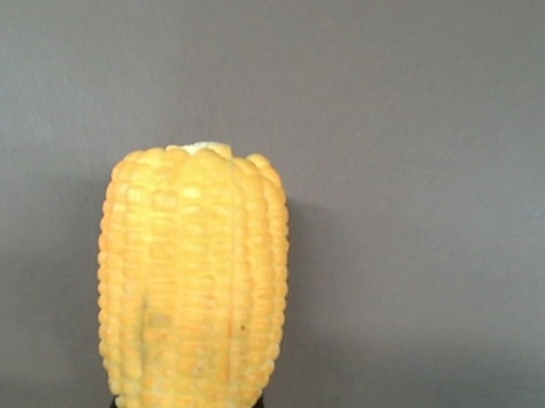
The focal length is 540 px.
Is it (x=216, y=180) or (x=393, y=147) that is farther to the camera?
(x=393, y=147)

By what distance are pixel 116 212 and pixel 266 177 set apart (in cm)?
3.9

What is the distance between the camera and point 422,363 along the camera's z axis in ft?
0.621

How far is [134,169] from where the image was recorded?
5.12 inches

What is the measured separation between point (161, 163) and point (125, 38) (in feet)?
0.268

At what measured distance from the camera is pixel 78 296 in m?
0.183

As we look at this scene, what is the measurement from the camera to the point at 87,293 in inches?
7.22

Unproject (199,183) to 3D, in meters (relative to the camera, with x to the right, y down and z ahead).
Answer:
(-0.017, -0.005, 0.126)

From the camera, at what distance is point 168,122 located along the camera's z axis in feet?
0.617

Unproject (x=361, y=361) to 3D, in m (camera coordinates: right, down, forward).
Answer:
(0.031, 0.055, 0.188)

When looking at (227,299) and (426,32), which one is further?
(426,32)

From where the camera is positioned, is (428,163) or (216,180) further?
(428,163)

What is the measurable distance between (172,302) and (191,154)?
0.037 meters

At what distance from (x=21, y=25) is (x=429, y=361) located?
0.615 ft

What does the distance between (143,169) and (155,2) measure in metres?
0.089

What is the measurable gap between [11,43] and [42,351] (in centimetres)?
11.1

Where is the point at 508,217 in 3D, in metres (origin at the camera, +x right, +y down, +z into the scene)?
(0.082, 0.005, 0.194)

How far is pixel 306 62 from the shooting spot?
19.2 cm

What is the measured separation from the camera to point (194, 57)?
190mm

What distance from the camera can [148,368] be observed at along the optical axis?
0.401 ft

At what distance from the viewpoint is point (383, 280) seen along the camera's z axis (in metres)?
0.190
